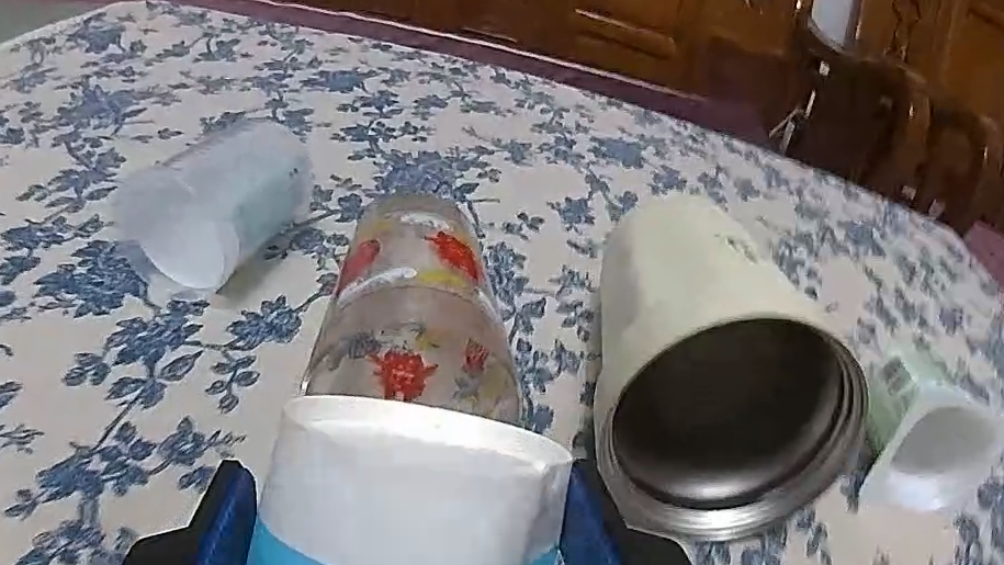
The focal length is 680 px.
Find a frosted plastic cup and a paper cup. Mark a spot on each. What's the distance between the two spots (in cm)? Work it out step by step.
Frosted plastic cup: pixel (199, 212), depth ≈ 26.3 cm
Paper cup: pixel (936, 440), depth ≈ 21.6 cm
Gap in the image plane ≈ 32.1 cm
Depth gap = 26.3 - 21.6 = 4.7 cm
Straight-line distance = sqrt(gap in the image plane^2 + depth gap^2) = sqrt(32.1^2 + 4.7^2) = 32.4 cm
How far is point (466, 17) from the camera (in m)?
1.21
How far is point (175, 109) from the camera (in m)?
0.44
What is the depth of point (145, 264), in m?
0.29
